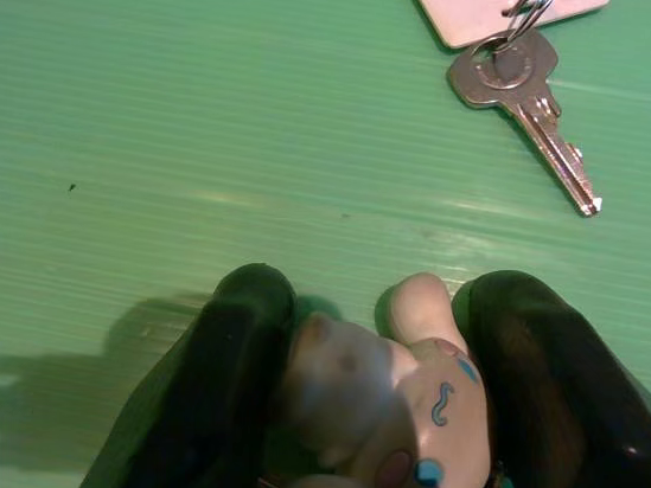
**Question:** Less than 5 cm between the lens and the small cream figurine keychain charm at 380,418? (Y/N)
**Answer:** N

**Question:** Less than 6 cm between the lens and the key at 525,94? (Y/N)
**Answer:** N

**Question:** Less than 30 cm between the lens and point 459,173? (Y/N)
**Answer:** Y

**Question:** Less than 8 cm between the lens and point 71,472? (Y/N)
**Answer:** N

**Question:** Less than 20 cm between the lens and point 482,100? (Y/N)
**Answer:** Y

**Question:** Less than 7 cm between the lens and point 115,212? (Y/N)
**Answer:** N

